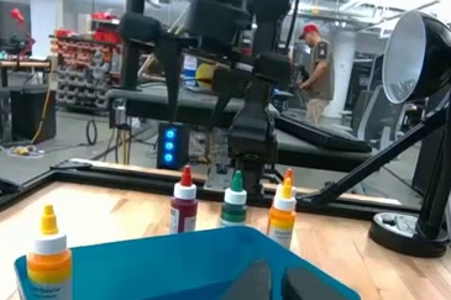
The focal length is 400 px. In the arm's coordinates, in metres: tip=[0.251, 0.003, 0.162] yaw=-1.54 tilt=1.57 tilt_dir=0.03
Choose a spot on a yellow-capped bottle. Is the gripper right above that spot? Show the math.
Yellow-capped bottle: pixel (50, 261)
Where the gripper would land: below the picture
Error right in the picture ≈ -0.164 m
Error up in the picture ≈ 0.210 m
Picture right, in the arm's axes = (cos(yaw), sin(yaw)) = (cos(-1.54), sin(-1.54)) = (0.031, -1.000)
Picture up, in the arm's axes = (-sin(yaw), cos(yaw)) = (1.000, 0.031)
Move = error right · picture right + error up · picture up = -0.164 · (0.031, -1.000) + 0.210 · (1.000, 0.031) = (0.205, 0.171) m
New position = tip + move = (0.251, 0.003) + (0.205, 0.171) = (0.456, 0.174) m
Length of the move = √(0.205² + 0.171²) = 0.267 m
Lined up (within 0.02 m)? 0.267 ≥ 0.02, so no
